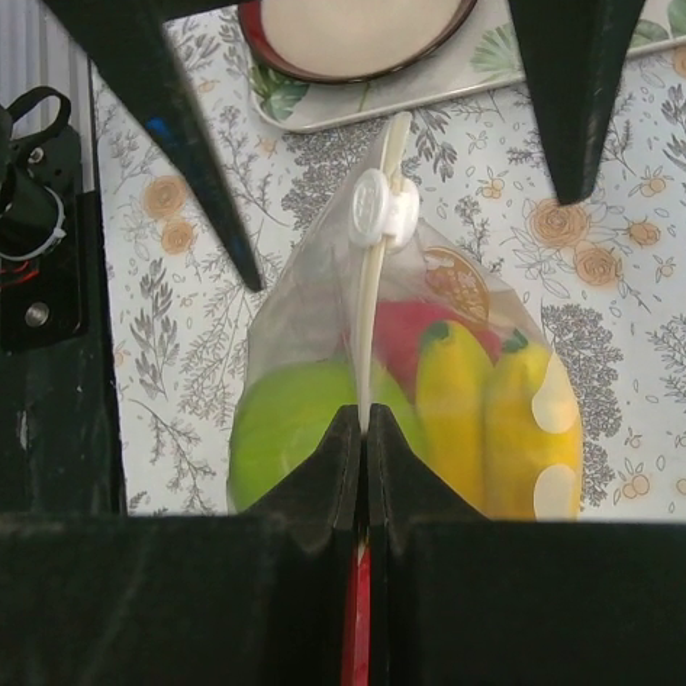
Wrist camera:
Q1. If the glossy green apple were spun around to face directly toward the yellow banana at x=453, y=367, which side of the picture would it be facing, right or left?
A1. Right

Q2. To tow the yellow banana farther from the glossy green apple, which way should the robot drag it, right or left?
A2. Right

